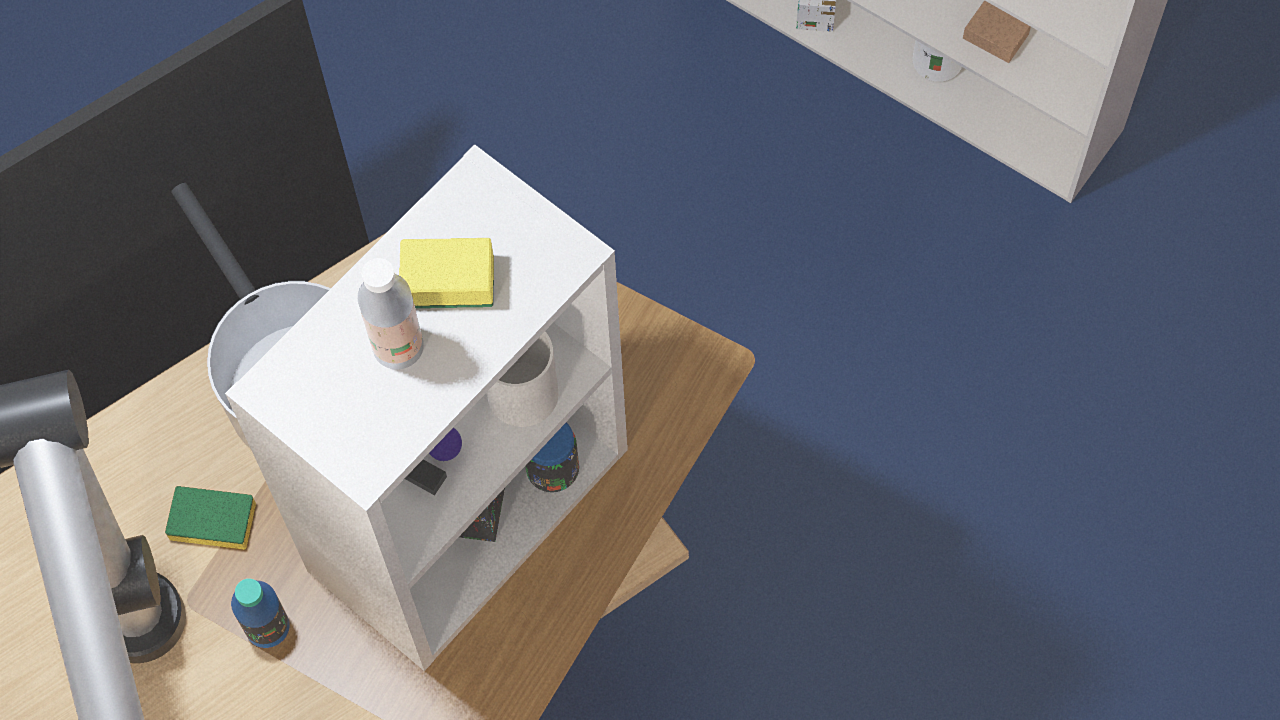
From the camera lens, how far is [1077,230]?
381.1 cm

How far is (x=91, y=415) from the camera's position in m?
3.48

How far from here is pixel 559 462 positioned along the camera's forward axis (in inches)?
107.43

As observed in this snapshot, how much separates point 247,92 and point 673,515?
1.00 m

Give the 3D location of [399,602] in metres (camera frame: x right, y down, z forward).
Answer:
(-0.260, 0.262, 2.503)

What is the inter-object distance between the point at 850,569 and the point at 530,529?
91.9cm

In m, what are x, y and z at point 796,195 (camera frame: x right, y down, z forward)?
(0.260, -0.273, 3.848)

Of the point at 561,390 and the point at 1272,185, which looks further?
the point at 1272,185

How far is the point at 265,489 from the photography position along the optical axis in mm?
2836

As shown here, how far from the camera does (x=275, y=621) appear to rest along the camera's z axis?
2.70m

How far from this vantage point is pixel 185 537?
2.79m

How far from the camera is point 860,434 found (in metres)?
3.67

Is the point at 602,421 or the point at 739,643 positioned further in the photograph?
the point at 739,643

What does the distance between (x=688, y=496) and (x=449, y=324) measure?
1.36 meters

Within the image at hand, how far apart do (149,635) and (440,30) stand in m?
1.57

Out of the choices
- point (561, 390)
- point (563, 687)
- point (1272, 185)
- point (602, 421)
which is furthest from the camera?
point (1272, 185)

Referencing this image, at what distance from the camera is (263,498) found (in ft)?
9.29
